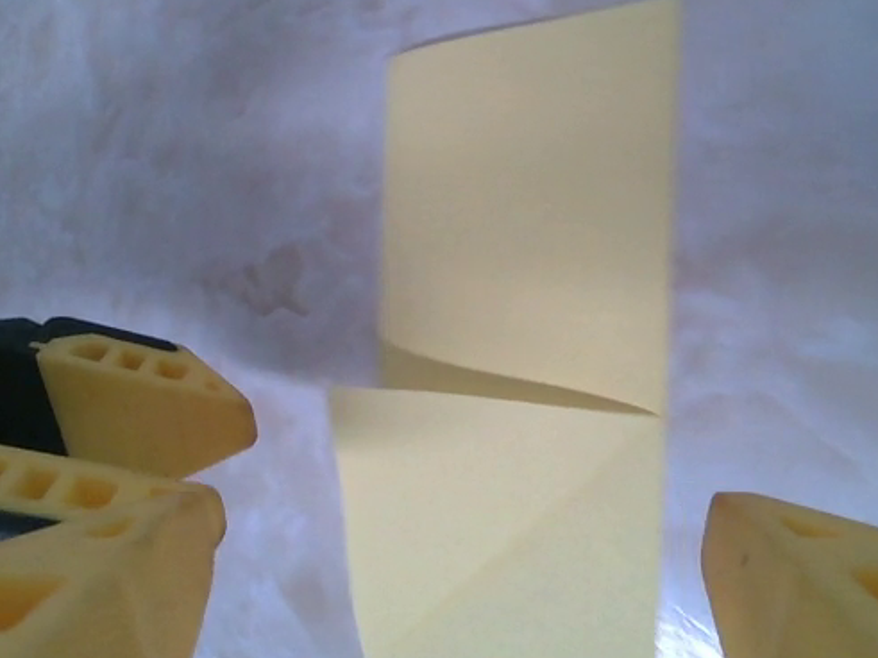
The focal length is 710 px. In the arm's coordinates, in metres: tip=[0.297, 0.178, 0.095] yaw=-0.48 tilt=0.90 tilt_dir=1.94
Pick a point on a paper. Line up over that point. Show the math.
Paper: pixel (503, 460)
Going straight down, the gripper lands at: (721, 448)
Gap right in the picture ≈ -0.062 m
Gap up in the picture ≈ -0.010 m
Picture right, in the arm's axes = (cos(yaw), sin(yaw)) = (cos(-0.48), sin(-0.48)) = (0.887, -0.462)
Picture up, in the arm's axes = (-sin(yaw), cos(yaw)) = (0.462, 0.887)
Move = gap right · picture right + gap up · picture up = -0.062 · (0.887, -0.462) + (-0.010) · (0.462, 0.887) = (-0.060, 0.020) m
Goal = tip + move = (0.297, 0.178) + (-0.060, 0.020) = (0.237, 0.198) m
Distance to move = √((-0.060)² + 0.020²) = 0.063 m
Lined up to begin with (within 0.02 m)? 0.063 ≥ 0.02, so no
